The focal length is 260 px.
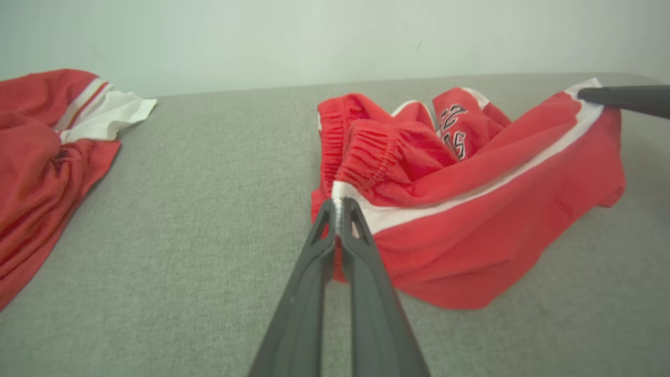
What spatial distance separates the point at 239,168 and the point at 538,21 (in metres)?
0.656

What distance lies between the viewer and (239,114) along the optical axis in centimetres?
30.3

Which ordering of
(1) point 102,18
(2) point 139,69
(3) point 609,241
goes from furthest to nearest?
1. (2) point 139,69
2. (1) point 102,18
3. (3) point 609,241

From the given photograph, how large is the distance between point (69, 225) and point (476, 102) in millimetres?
365

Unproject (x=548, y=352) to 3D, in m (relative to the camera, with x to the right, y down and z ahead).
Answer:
(0.127, 0.092, 0.145)

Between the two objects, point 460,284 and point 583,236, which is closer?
point 460,284

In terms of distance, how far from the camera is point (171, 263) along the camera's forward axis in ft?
0.580

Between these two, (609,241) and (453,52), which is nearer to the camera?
(609,241)

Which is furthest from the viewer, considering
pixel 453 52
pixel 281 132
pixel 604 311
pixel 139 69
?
pixel 453 52

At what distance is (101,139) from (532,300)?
0.405 meters

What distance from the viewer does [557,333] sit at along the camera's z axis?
15.1cm

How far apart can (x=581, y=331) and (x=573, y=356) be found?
0.018 meters

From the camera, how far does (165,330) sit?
0.497 ft

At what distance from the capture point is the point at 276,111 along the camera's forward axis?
303 millimetres

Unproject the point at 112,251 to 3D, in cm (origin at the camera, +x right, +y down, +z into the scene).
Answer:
(-16.7, 3.8, 18.3)

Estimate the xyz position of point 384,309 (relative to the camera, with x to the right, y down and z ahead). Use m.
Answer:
(0.012, 0.027, 0.063)

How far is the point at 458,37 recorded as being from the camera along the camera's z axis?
49.8cm

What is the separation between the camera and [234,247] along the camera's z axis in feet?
0.602

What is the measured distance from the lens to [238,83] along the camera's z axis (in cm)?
50.0

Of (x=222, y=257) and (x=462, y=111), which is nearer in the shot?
(x=222, y=257)

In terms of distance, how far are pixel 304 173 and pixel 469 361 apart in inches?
7.02

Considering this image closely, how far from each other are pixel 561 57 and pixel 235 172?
748 mm

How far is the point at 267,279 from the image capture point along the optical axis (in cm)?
17.0
